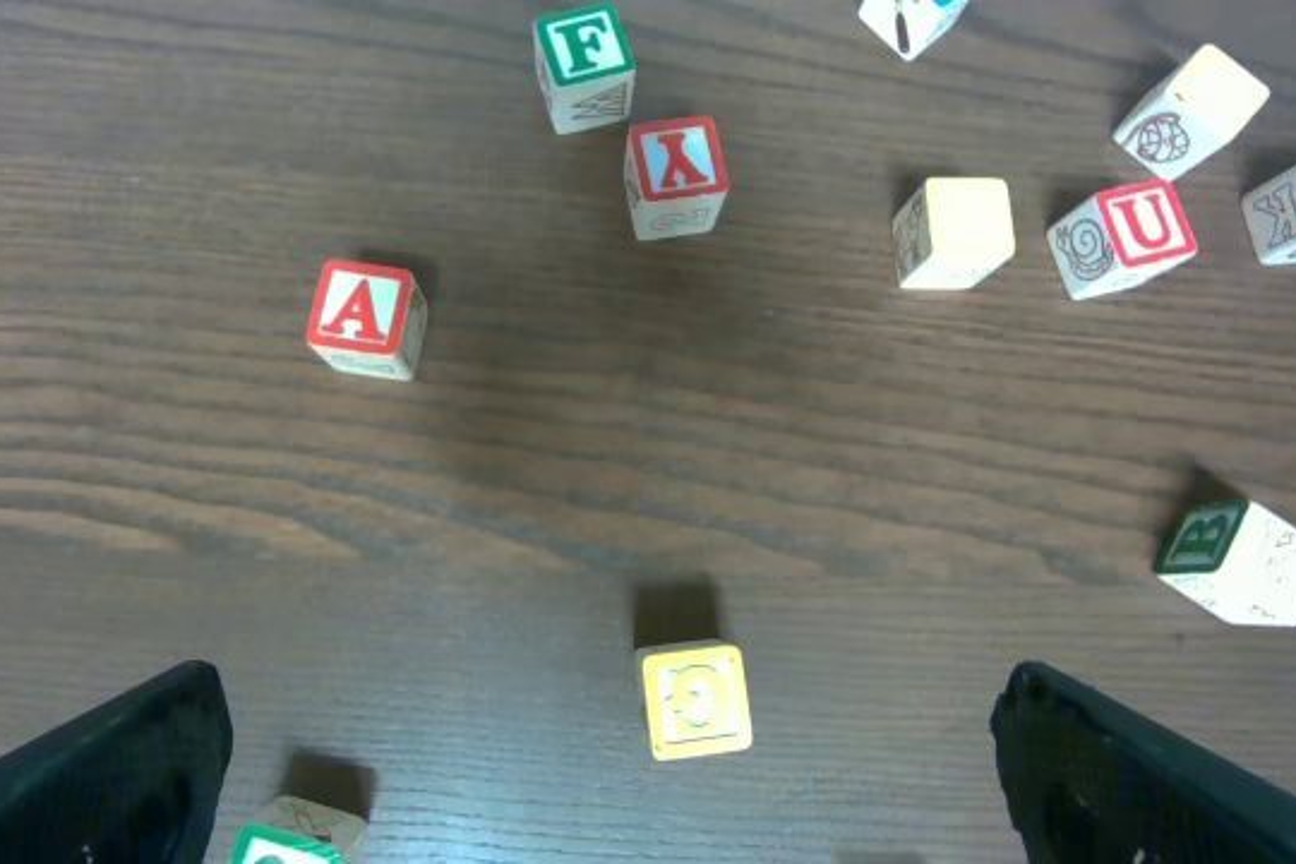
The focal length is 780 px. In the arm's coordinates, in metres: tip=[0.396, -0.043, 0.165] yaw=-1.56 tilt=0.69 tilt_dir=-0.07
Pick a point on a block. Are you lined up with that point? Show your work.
Block: at (1201, 106)
Going straight down, the gripper lands at: (566, 650)
Error right in the picture ≈ 0.226 m
Error up in the picture ≈ 0.194 m
Picture right, in the arm's axes = (cos(yaw), sin(yaw)) = (cos(-1.56), sin(-1.56)) = (0.011, -1.000)
Picture up, in the arm's axes = (-sin(yaw), cos(yaw)) = (1.000, 0.011)
Move = error right * picture right + error up * picture up = 0.226 * (0.011, -1.000) + 0.194 * (1.000, 0.011) = (0.196, -0.224) m
Goal = tip + move = (0.396, -0.043) + (0.196, -0.224) = (0.592, -0.267) m
Distance to move = sqrt(0.196^2 + (-0.224)^2) = 0.298 m
Lined up (within 0.02 m)? 0.298 >= 0.02, so no
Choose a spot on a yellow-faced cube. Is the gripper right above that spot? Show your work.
Yellow-faced cube: at (687, 673)
Going straight down, the gripper lands at: (566, 650)
Error right in the picture ≈ 0.036 m
Error up in the picture ≈ -0.005 m
Picture right, in the arm's axes = (cos(yaw), sin(yaw)) = (cos(-1.56), sin(-1.56)) = (0.011, -1.000)
Picture up, in the arm's axes = (-sin(yaw), cos(yaw)) = (1.000, 0.011)
Move = error right * picture right + error up * picture up = 0.036 * (0.011, -1.000) + (-0.005) * (1.000, 0.011) = (-0.005, -0.036) m
Goal = tip + move = (0.396, -0.043) + (-0.005, -0.036) = (0.391, -0.079) m
Distance to move = sqrt((-0.005)^2 + (-0.036)^2) = 0.036 m
Lined up (within 0.02 m)? 0.036 >= 0.02, so no
